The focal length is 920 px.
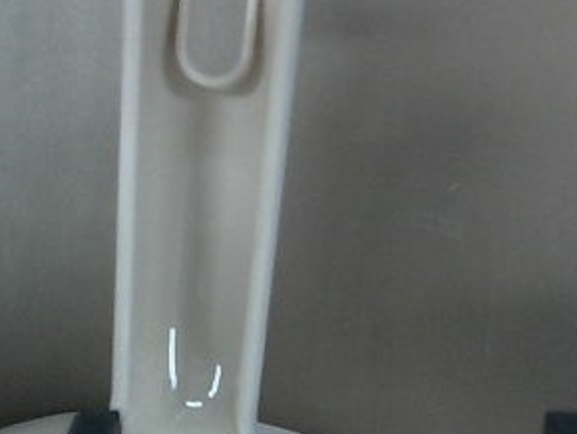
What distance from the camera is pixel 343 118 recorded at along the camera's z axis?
246 mm

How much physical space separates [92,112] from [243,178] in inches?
1.75

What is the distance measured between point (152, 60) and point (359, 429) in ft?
0.374

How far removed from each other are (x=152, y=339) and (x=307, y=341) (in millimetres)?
43

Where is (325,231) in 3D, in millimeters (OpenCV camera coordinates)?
(10, 4, 248)

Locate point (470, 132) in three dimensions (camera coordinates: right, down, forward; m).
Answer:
(0.048, -0.022, 0.245)

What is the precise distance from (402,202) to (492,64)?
0.140 feet

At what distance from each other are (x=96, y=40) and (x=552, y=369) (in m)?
0.150

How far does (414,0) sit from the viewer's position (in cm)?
24.4

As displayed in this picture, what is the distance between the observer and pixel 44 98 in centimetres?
24.7

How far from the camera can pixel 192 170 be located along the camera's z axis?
9.77 inches

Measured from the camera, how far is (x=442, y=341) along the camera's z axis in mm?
248

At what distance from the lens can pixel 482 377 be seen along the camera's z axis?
0.814 feet

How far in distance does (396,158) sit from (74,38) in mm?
92

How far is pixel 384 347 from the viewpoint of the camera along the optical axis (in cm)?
24.8

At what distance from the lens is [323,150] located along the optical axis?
0.810ft

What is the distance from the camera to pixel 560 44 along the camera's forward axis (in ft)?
0.800

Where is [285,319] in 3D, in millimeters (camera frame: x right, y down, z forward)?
(-1, 28, 249)
